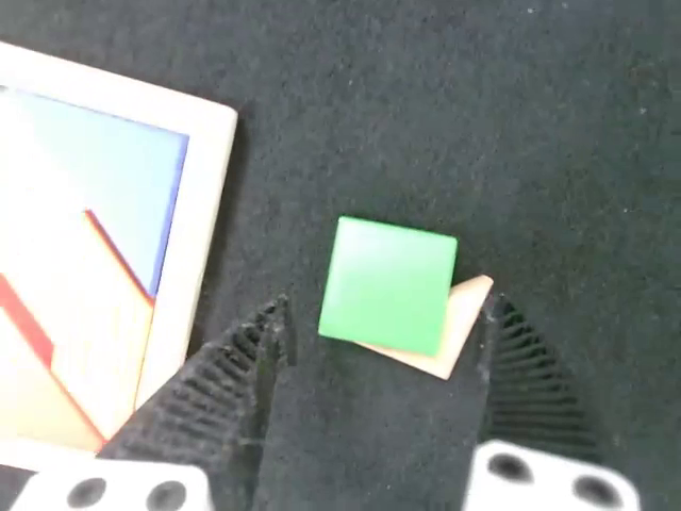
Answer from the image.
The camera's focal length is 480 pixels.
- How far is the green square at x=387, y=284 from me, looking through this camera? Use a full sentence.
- The green square at x=387, y=284 lies at roughly 13.8 cm from the camera.
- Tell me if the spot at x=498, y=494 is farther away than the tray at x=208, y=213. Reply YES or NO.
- NO.
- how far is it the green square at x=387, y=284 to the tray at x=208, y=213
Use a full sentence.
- Taking depth into account, the green square at x=387, y=284 and the tray at x=208, y=213 are 5.6 cm apart.
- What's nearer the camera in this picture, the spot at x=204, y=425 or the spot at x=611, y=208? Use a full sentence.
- The nearer to the camera, of the spot at x=204, y=425 and the spot at x=611, y=208, is the spot at x=204, y=425.
